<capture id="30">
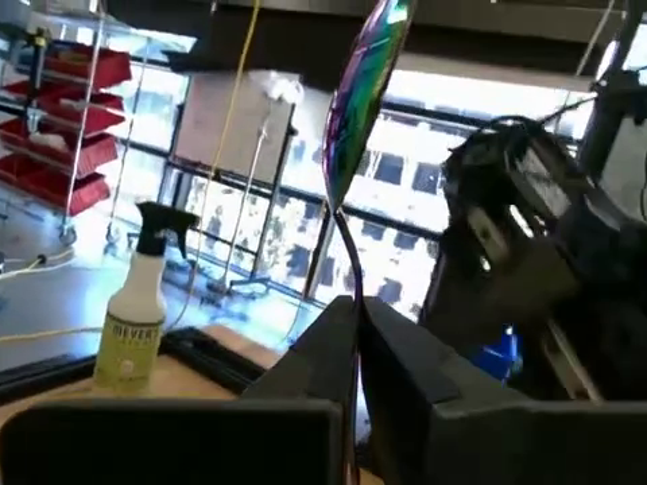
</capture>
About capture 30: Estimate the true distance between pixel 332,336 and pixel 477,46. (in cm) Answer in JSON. {"result_cm": 324}
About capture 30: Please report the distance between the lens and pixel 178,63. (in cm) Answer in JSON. {"result_cm": 343}
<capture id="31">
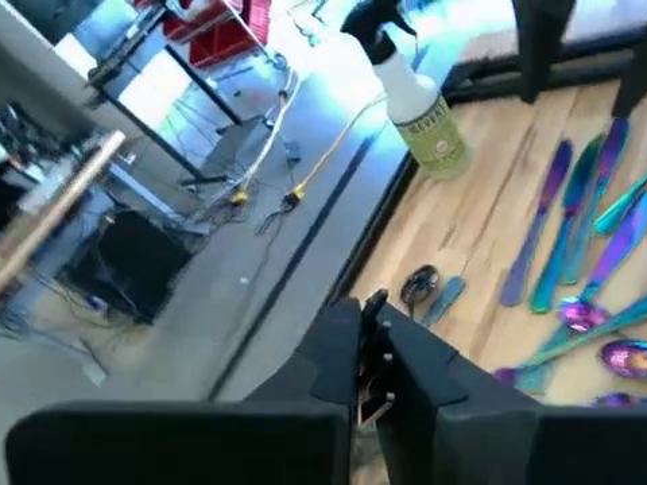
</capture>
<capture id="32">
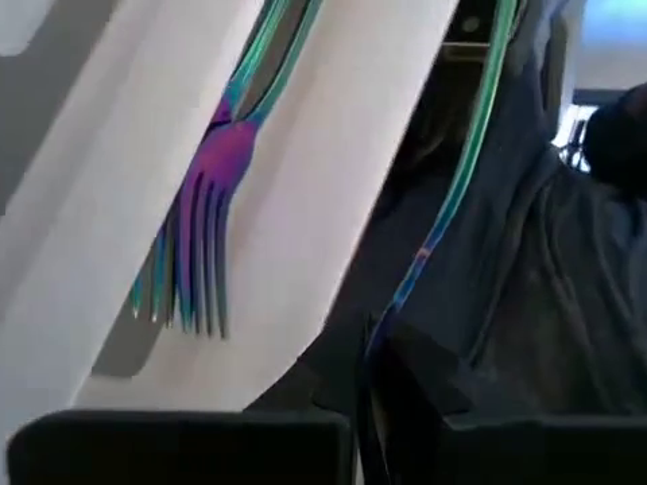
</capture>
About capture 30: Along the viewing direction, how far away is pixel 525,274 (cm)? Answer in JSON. {"result_cm": 19}
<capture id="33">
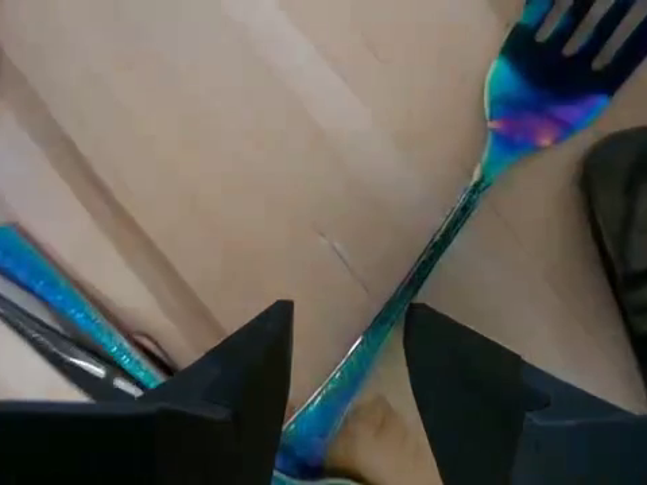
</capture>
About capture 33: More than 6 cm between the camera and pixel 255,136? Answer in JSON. {"result": true}
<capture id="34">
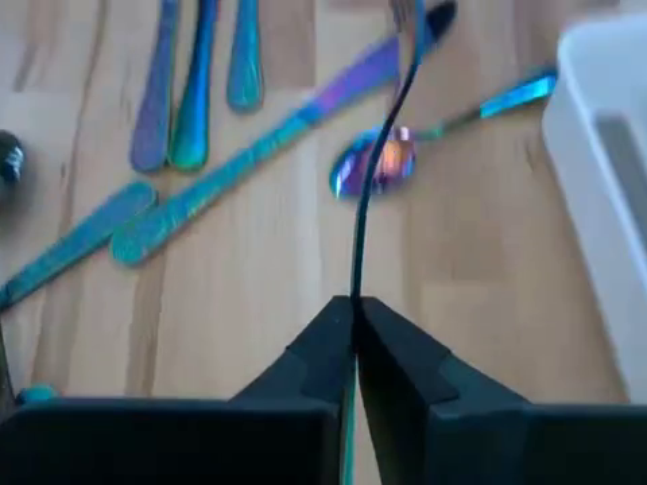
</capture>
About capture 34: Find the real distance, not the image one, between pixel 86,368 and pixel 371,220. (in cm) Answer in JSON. {"result_cm": 15}
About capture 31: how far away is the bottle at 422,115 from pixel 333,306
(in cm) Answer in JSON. {"result_cm": 49}
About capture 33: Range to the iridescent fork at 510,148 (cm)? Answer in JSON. {"result_cm": 9}
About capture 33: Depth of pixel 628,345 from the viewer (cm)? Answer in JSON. {"result_cm": 10}
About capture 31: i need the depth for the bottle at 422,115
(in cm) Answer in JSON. {"result_cm": 54}
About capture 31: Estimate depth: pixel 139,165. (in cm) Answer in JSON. {"result_cm": 289}
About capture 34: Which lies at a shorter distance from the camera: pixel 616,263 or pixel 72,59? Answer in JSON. {"result": "pixel 616,263"}
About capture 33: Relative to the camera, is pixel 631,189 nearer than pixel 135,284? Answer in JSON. {"result": true}
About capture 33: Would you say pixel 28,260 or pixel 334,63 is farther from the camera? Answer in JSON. {"result": "pixel 28,260"}
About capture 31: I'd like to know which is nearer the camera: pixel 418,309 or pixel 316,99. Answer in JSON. {"result": "pixel 418,309"}
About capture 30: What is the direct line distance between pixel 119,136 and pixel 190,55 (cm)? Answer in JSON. {"result_cm": 89}
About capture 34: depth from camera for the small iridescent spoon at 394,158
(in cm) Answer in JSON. {"result_cm": 22}
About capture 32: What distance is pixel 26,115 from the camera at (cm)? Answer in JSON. {"result_cm": 11}
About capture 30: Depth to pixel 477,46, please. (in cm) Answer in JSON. {"result_cm": 287}
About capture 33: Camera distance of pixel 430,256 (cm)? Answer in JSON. {"result_cm": 11}
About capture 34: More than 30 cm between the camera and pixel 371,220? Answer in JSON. {"result": false}
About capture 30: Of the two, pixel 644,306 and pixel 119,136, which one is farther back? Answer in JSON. {"result": "pixel 119,136"}
